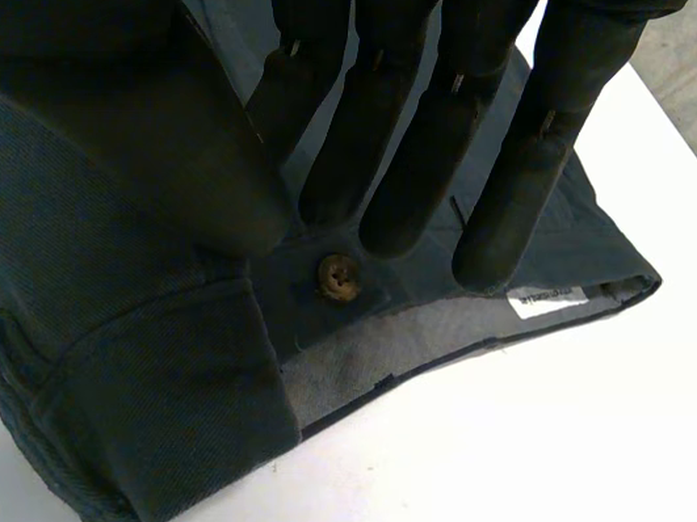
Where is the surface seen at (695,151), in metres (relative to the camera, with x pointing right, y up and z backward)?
(0.414, 0.131, -0.638)

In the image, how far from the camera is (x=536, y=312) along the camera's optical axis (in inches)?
11.29

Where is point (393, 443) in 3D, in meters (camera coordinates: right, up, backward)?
(0.017, -0.072, -0.202)

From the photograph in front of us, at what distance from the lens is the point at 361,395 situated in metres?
0.21

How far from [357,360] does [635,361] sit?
7.90 inches

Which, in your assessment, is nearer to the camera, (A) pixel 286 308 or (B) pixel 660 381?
(A) pixel 286 308

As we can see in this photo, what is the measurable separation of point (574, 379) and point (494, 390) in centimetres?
6.2

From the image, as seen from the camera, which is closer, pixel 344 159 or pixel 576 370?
pixel 344 159

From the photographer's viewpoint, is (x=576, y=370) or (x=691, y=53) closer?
(x=576, y=370)

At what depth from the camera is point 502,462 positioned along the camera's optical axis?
22.6 cm

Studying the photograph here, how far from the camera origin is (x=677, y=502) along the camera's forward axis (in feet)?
0.89

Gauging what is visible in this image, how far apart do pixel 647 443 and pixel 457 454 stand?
13.6cm

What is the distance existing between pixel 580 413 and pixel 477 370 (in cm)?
6.9

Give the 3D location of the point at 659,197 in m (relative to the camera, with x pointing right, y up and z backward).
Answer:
(0.285, 0.058, -0.487)

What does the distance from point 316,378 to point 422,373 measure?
0.172 feet

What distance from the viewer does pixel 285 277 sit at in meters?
0.21

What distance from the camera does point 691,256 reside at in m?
0.45

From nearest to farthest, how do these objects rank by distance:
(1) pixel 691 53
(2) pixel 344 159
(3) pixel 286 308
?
(2) pixel 344 159
(3) pixel 286 308
(1) pixel 691 53

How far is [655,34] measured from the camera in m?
0.66

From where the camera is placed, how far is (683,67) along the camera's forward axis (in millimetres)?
639

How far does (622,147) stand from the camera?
0.50 m

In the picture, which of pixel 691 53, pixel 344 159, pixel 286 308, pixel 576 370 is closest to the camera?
pixel 344 159

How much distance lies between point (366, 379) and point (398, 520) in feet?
0.17
